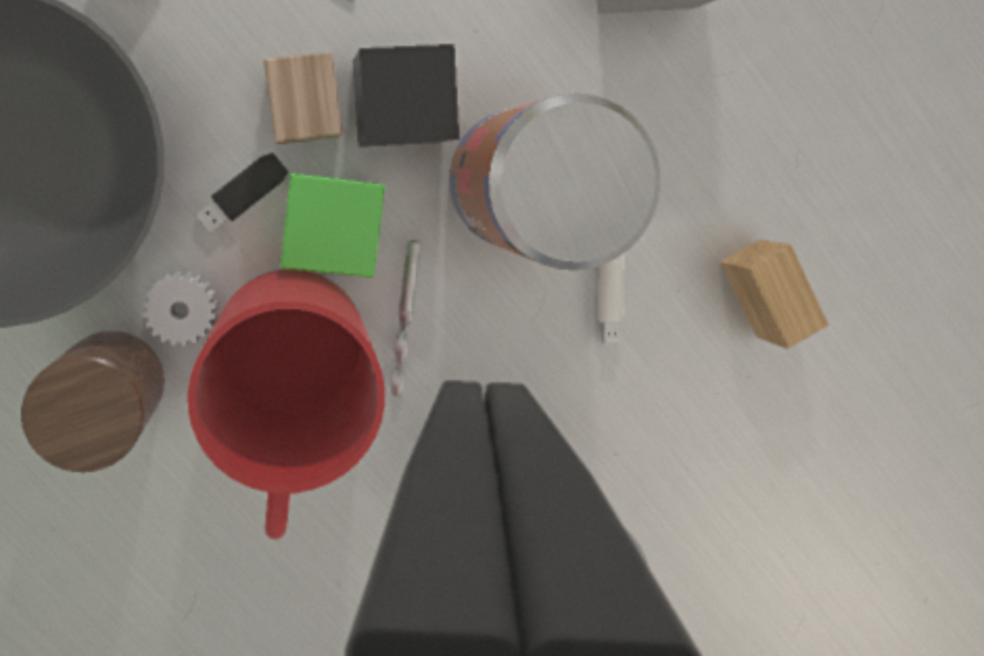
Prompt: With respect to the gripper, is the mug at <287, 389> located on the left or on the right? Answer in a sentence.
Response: The answer is left.

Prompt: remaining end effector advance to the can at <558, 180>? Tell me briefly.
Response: 0.228 metres.

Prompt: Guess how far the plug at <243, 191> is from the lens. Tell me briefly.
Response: Roughly 0.455 metres from the viewpoint.

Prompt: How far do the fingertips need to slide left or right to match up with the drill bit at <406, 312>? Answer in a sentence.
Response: I'd say 0.024 metres left.

